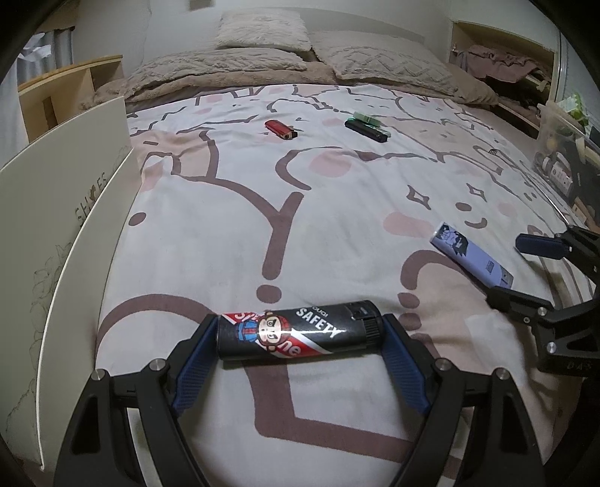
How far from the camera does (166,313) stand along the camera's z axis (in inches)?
4.53

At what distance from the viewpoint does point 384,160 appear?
234 mm

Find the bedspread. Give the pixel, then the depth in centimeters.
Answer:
(225,225), 16.4 centimeters

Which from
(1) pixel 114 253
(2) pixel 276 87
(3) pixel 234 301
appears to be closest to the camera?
(3) pixel 234 301

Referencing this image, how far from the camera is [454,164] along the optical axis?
252mm

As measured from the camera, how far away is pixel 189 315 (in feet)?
0.38

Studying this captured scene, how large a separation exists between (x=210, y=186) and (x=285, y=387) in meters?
0.18

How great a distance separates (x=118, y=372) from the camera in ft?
0.28

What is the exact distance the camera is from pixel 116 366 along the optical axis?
89mm

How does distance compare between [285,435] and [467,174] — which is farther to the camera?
[467,174]

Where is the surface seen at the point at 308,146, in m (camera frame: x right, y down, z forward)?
(0.013, -0.134, 0.257)

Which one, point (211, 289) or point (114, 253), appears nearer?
point (211, 289)

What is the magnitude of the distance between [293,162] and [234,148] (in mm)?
89

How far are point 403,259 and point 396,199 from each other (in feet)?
0.23

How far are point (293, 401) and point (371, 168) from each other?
21.8 centimetres

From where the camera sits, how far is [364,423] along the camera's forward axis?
7.7 centimetres

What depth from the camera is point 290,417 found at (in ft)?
0.27

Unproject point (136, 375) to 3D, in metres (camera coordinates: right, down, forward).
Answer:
(-0.060, 0.044, 0.061)

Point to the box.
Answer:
(64, 210)
